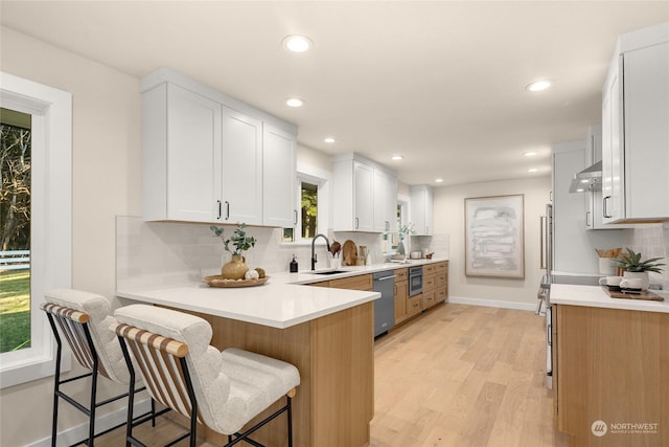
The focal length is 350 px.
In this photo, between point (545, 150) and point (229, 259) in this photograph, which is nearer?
point (229, 259)

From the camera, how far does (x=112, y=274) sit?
2289 millimetres

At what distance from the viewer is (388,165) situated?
17.4ft

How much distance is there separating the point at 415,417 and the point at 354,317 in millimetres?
1026

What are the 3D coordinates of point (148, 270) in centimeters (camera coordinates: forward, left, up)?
(247, 133, -34)

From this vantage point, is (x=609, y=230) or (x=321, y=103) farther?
(x=609, y=230)

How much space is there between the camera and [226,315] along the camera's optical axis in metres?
1.69

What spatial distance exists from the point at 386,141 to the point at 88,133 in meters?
2.87

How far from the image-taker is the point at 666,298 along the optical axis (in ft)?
6.61

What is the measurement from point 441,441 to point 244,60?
8.89ft

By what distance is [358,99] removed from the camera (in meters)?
2.85

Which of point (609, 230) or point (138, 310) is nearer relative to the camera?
point (138, 310)

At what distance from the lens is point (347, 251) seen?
4.71 metres

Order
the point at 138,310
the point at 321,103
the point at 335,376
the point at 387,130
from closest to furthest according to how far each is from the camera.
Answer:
the point at 138,310 → the point at 335,376 → the point at 321,103 → the point at 387,130

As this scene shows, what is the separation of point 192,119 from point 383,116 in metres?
1.67

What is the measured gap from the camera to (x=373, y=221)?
4840 mm

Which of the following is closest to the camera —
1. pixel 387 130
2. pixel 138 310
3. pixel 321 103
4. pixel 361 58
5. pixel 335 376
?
pixel 138 310

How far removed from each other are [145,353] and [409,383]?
2.32m

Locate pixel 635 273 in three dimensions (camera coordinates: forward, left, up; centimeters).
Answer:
(211, -184, -31)

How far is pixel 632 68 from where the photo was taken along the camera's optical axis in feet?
6.03

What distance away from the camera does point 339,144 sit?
13.6 feet

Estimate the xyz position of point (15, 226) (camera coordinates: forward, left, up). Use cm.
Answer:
(199, 184, -2)

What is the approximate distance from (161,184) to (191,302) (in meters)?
0.89
